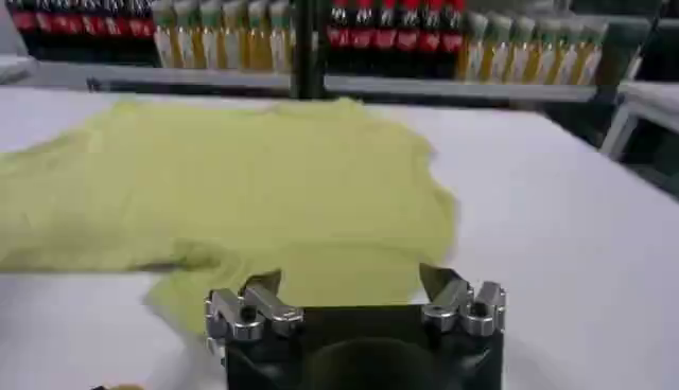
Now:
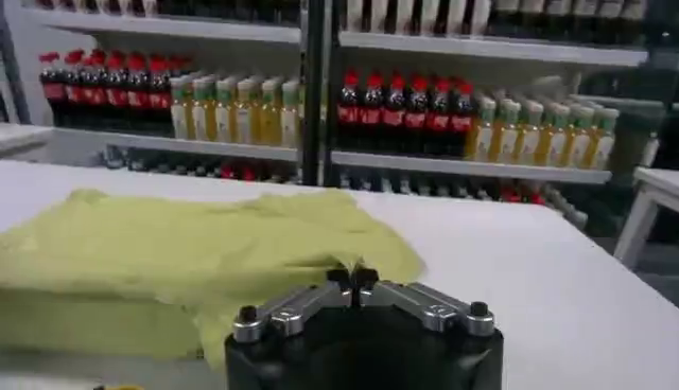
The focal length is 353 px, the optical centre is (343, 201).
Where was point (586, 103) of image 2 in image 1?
[575, 18]
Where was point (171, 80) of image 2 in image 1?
[151, 4]
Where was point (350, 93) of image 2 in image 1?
[341, 14]
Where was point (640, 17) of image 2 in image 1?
out of view
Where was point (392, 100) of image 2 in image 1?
[383, 20]
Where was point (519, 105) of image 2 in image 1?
[510, 22]
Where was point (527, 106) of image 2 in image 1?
[519, 23]
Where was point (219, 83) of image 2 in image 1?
[202, 7]
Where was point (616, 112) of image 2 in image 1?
[605, 26]
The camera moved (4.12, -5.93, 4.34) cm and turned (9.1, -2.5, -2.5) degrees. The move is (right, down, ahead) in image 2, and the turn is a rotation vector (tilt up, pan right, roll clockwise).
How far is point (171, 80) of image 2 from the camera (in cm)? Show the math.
Match in image 1: (151, 4)
Lens distortion: small
Corrected for the turn = (151, 4) rotated by (-9.1, 2.5, 2.5) degrees = (190, 68)
Shift in x = 190 - 171 = 19 px
Pixels from centre = 190 - 343 = -153 px
Depth = (focal length * move right - pixels from centre * move ahead) / shift = (353 * 4.12 - (-153) * 4.34) / 19 = (1454.36 - (-664.02)) / 19 = 2118.38 / 19 = 111.5 cm
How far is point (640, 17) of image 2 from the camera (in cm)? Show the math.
Match in image 1: out of view, so can't triangulate
Estimated depth ≈ 99.7 cm
